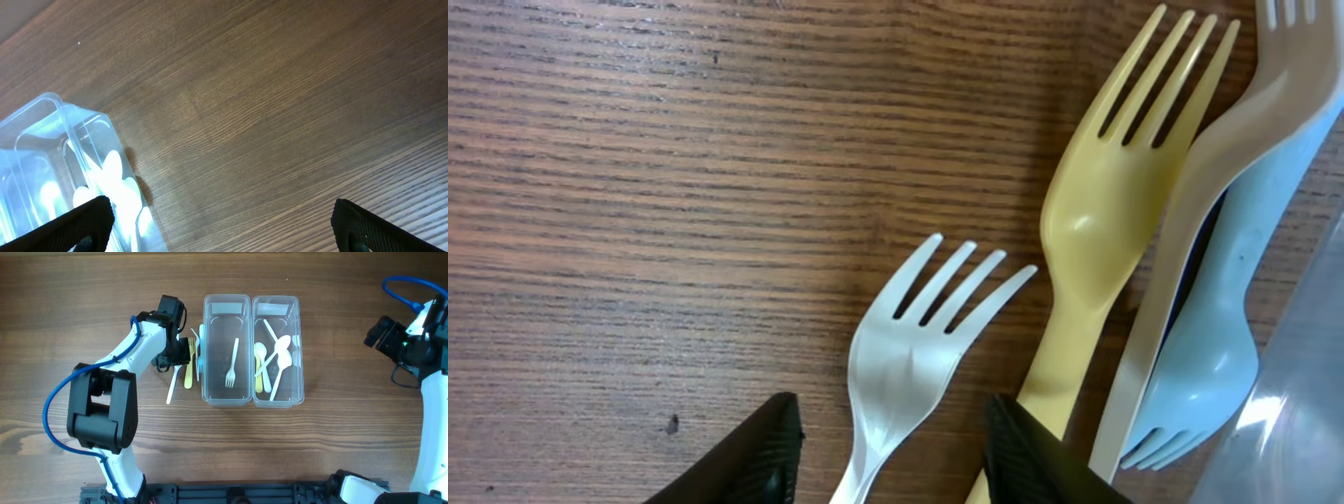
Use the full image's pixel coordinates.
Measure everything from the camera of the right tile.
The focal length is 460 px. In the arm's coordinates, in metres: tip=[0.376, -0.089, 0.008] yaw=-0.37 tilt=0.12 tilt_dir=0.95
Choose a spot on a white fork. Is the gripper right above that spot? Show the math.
White fork: pixel (917, 351)
Spot straight below the gripper: (890, 370)
Offset right in the image ≈ 0.006 m
Offset up in the image ≈ 0.006 m
Image right, in the arm's axes = (cos(yaw), sin(yaw)) = (cos(-0.37), sin(-0.37)) = (0.932, -0.362)
Image up, in the arm's axes = (-sin(yaw), cos(yaw)) = (0.362, 0.932)
Move = offset right × image right + offset up × image up = 0.006 × (0.932, -0.362) + 0.006 × (0.362, 0.932) = (0.008, 0.003) m
Goal = tip + move = (0.376, -0.089) + (0.008, 0.003) = (0.384, -0.086) m
Distance to move = √(0.008² + 0.003²) = 0.009 m
Lined up (within 0.02 m)? 0.009 < 0.02, so yes
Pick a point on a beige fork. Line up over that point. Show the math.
Beige fork: pixel (1232, 152)
Spot straight below the gripper: (890, 370)
Offset right in the image ≈ 0.066 m
Offset up in the image ≈ 0.054 m
Image right, in the arm's axes = (cos(yaw), sin(yaw)) = (cos(-0.37), sin(-0.37)) = (0.932, -0.362)
Image up, in the arm's axes = (-sin(yaw), cos(yaw)) = (0.362, 0.932)
Move = offset right × image right + offset up × image up = 0.066 × (0.932, -0.362) + 0.054 × (0.362, 0.932) = (0.081, 0.026) m
Goal = tip + move = (0.376, -0.089) + (0.081, 0.026) = (0.457, -0.063) m
Distance to move = √(0.081² + 0.026²) = 0.085 m
Lined up already (within 0.02 m)? 0.085 ≥ 0.02, so no
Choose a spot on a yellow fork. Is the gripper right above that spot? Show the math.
Yellow fork: pixel (1107, 224)
Spot straight below the gripper: (890, 370)
Offset right in the image ≈ 0.045 m
Offset up in the image ≈ 0.038 m
Image right, in the arm's axes = (cos(yaw), sin(yaw)) = (cos(-0.37), sin(-0.37)) = (0.932, -0.362)
Image up, in the arm's axes = (-sin(yaw), cos(yaw)) = (0.362, 0.932)
Move = offset right × image right + offset up × image up = 0.045 × (0.932, -0.362) + 0.038 × (0.362, 0.932) = (0.056, 0.019) m
Goal = tip + move = (0.376, -0.089) + (0.056, 0.019) = (0.432, -0.070) m
Distance to move = √(0.056² + 0.019²) = 0.059 m
Lined up (within 0.02 m)? 0.059 ≥ 0.02, so no
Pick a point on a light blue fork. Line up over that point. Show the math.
Light blue fork: pixel (1212, 372)
Spot straight below the gripper: (890, 370)
Offset right in the image ≈ 0.078 m
Offset up in the image ≈ 0.001 m
Image right, in the arm's axes = (cos(yaw), sin(yaw)) = (cos(-0.37), sin(-0.37)) = (0.932, -0.362)
Image up, in the arm's axes = (-sin(yaw), cos(yaw)) = (0.362, 0.932)
Move = offset right × image right + offset up × image up = 0.078 × (0.932, -0.362) + 0.001 × (0.362, 0.932) = (0.073, -0.027) m
Goal = tip + move = (0.376, -0.089) + (0.073, -0.027) = (0.449, -0.116) m
Distance to move = √(0.073² + (-0.027)²) = 0.078 m
Lined up already (within 0.02 m)? 0.078 ≥ 0.02, so no
